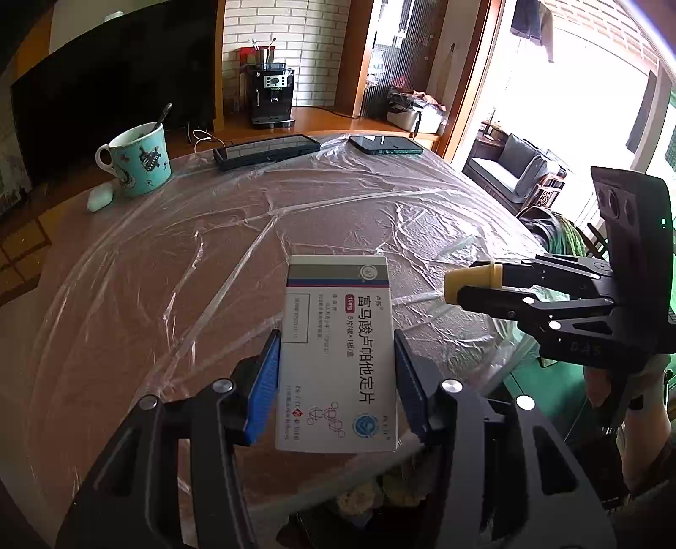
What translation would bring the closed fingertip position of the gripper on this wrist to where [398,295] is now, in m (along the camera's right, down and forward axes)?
(0.055, -0.017, 0.091)

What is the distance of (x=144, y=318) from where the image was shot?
16.7cm

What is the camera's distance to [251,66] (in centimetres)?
101.8

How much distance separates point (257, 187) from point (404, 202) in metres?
0.188

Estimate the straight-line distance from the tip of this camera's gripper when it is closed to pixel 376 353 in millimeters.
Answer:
30

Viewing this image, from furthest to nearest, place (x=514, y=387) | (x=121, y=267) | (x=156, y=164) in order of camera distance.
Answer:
(x=514, y=387)
(x=156, y=164)
(x=121, y=267)

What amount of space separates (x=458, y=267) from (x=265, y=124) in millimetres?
1267

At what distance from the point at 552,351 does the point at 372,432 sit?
4.02 inches

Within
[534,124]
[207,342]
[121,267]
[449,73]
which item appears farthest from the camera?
[534,124]

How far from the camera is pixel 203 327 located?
17.5 cm

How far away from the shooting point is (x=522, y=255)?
294 millimetres

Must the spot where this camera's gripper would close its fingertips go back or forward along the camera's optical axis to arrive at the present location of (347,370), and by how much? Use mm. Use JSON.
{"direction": "back", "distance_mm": 28}

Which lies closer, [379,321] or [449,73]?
[379,321]

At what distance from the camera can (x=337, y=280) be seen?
123 millimetres

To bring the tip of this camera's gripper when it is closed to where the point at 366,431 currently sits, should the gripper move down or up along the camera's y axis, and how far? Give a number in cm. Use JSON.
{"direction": "down", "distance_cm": 2.8}

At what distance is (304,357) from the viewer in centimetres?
10.5

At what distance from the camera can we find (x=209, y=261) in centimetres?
21.5

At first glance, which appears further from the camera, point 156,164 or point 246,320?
point 156,164

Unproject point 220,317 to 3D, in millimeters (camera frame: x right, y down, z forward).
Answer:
(-88, 32, 183)

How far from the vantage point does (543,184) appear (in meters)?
1.522

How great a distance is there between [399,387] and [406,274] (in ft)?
0.512

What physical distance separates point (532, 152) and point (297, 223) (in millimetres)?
2588

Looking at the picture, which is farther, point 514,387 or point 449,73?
point 449,73

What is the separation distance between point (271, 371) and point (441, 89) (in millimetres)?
1975

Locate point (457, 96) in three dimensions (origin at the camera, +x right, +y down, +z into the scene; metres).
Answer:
(0.801, -1.176, 1.255)

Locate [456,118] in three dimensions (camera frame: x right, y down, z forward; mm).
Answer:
(804, -1043, 1346)

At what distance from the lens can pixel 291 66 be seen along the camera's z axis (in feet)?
4.165
